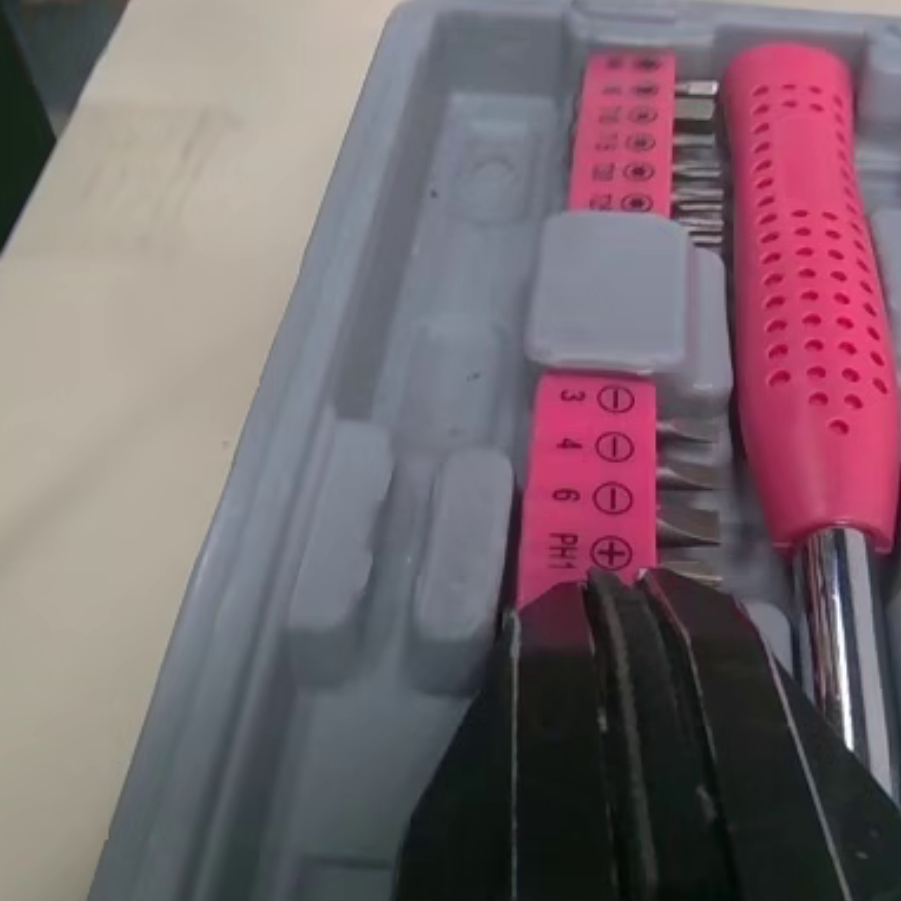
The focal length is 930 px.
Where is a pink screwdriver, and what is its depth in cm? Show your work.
Pixel: (814, 371)
Edges: (744, 432), (900, 410)
Apparent size = √((900 − 744)² + (432 − 410)²) = 158 px
Real size ≈ 2.0 cm
Distance = focal length × real size ÷ apparent size = 930 × 2.0 ÷ 158 = 11.8 cm
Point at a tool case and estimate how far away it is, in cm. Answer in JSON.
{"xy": [350, 595], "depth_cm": 10.2}
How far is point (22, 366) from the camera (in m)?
0.139
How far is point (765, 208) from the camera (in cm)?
14.0
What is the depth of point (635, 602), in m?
0.085
